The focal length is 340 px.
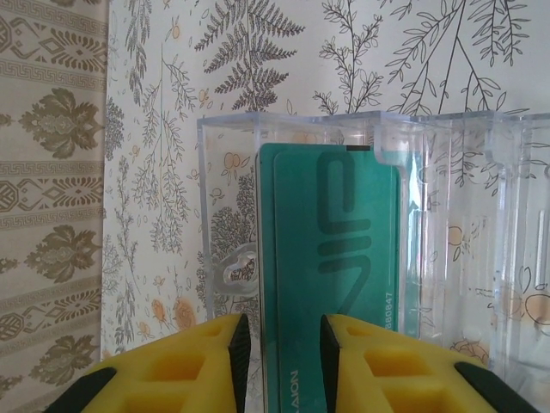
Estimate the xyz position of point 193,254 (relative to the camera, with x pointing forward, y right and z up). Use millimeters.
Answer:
(265, -67, -37)

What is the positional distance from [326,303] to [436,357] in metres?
0.039

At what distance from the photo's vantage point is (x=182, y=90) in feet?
0.827

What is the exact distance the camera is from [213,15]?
22.4 cm

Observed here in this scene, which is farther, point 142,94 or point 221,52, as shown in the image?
point 142,94

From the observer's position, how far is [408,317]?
0.164 meters

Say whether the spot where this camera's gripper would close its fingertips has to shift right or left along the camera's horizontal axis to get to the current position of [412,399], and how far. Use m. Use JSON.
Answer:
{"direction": "right", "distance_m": 0.021}

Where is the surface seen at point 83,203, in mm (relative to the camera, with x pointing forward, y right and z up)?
(371, -217, 4)

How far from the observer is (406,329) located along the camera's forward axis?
0.543ft

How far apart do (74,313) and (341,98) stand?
15.80 inches

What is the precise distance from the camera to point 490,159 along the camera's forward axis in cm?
13.9

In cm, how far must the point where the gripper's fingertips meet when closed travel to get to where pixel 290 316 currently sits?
0.4

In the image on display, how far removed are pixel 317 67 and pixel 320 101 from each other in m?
0.018

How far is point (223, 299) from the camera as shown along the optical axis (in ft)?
0.820

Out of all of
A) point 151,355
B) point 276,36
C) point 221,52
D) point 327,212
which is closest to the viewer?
point 151,355

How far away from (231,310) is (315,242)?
0.169 metres

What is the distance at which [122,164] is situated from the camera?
315 millimetres

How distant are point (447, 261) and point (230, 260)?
143 millimetres

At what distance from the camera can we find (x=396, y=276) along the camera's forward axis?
113mm

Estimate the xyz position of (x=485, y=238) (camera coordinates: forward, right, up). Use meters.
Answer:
(0.143, 0.089, -0.014)

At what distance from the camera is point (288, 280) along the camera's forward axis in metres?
0.094

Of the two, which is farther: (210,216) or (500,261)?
(210,216)

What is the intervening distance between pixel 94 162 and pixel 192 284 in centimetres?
20.0

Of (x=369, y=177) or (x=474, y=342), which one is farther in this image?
(x=474, y=342)

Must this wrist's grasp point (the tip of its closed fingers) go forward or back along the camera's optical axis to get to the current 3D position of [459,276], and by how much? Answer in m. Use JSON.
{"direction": "forward", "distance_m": 0.057}

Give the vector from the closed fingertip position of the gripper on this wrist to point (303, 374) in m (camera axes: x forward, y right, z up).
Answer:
(0.005, 0.006, -0.015)

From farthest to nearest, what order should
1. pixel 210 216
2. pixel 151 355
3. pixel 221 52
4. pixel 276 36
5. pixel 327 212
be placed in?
pixel 210 216 > pixel 221 52 > pixel 276 36 > pixel 327 212 > pixel 151 355
